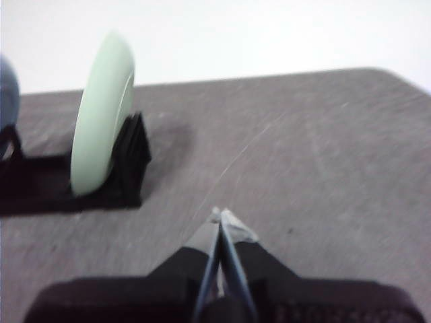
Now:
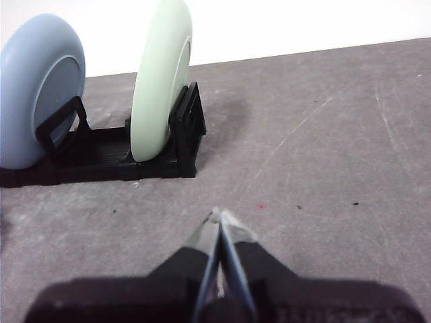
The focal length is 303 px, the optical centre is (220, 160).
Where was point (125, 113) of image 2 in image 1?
[64, 137]
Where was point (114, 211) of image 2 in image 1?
[54, 248]
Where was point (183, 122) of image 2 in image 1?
[128, 155]
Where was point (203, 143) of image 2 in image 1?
[149, 171]
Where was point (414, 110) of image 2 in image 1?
[339, 138]
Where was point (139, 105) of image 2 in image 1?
[81, 141]
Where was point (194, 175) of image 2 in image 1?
[139, 207]
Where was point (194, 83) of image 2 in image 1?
[138, 113]
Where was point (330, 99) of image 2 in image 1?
[268, 127]
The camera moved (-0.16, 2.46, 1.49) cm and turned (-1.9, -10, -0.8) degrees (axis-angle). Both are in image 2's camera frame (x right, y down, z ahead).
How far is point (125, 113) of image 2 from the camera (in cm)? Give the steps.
Match in image 1: (64, 137)
Lens distortion: small
Without the rotation = (64, 137) rotated by (1.9, 10, 0.8) degrees = (126, 127)
Shift in y = 127 - 113 = 14 px
Pixels from centre = 127 - 160 = -33 px
Depth = (focal length · move down - pixels from centre · move ahead) / shift = (303 · 2.46 - (-33) · 1.49) / 14 = (745.38 - (-49.17)) / 14 = 794.55 / 14 = 56.8 cm
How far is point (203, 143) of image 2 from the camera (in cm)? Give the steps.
Match in image 1: (149, 171)
Lens distortion: small
Without the rotation = (149, 171) rotated by (1.9, 10, 0.8) degrees = (203, 160)
Shift in y = 160 - 143 = 17 px
Pixels from centre = 160 - 160 = 0 px
Depth = (focal length · move down - pixels from centre · move ahead) / shift = (303 · 2.46 - 0 · 1.49) / 17 = (745.38 - 0) / 17 = 745.38 / 17 = 43.8 cm
